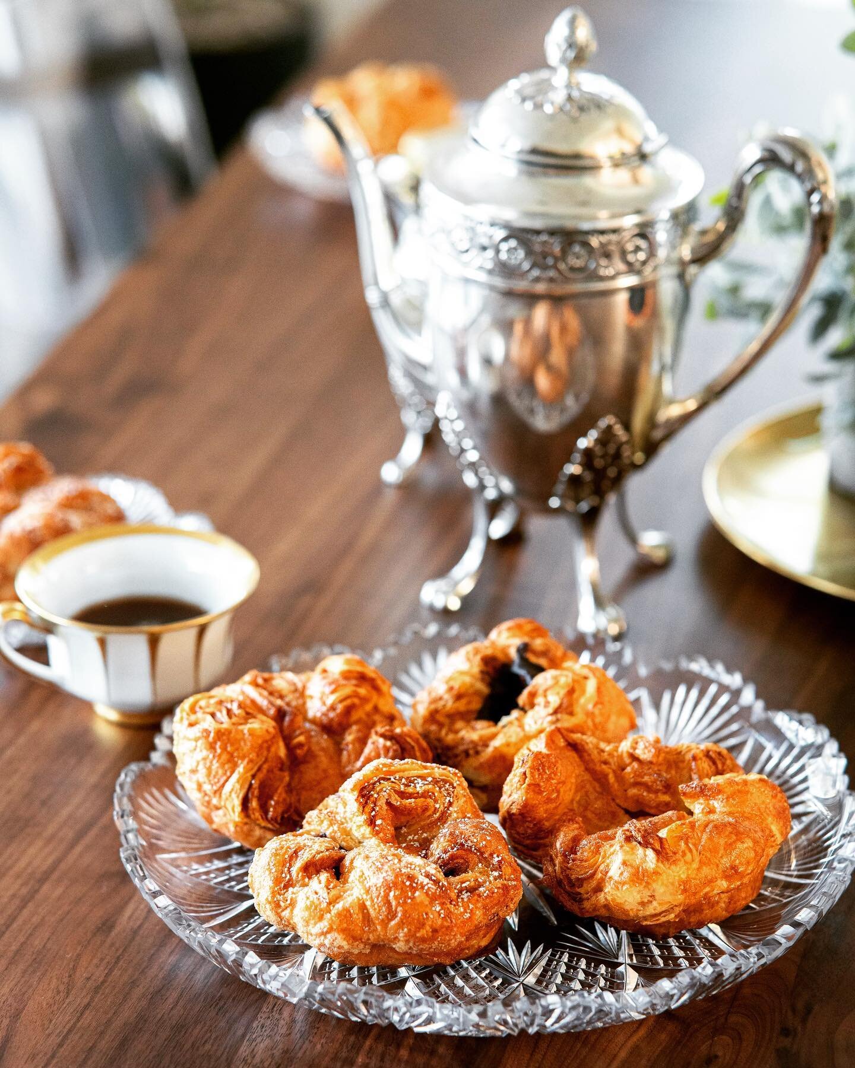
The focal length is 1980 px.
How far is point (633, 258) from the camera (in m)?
0.79
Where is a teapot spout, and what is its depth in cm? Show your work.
Position in the image: (375, 241)
Edge pixels: (336, 109), (422, 372)
Size in the image = sqrt((422 - 336)^2 + (372 - 109)^2) = 277 px
Real size: about 12.7 cm
Depth = focal length * real size / size in the image = 1980 * 12.7 / 277 = 90.8 cm
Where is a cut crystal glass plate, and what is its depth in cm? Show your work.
Position in the image: (148, 503)
Edge pixels: (89, 476), (212, 530)
Size in the image = sqrt((212 - 89)^2 + (530 - 476)^2) = 134 px
Real size: about 6.1 cm
Depth = focal length * real size / size in the image = 1980 * 6.1 / 134 = 90.1 cm
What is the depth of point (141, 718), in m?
0.80
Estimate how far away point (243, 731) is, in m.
0.70
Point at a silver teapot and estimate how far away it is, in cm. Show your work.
Position in the image: (563, 285)
Edge pixels: (572, 8), (576, 627)
Size in the image = sqrt((576 - 572)^2 + (627 - 8)^2) = 619 px
Real size: about 25.3 cm
Depth = focal length * real size / size in the image = 1980 * 25.3 / 619 = 80.9 cm
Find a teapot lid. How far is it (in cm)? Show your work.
Position in the image: (566, 110)
Edge pixels: (484, 101), (666, 138)
Size in the image = sqrt((666 - 484)^2 + (138 - 101)^2) = 186 px
Real size: about 7.5 cm
Depth = focal length * real size / size in the image = 1980 * 7.5 / 186 = 79.8 cm
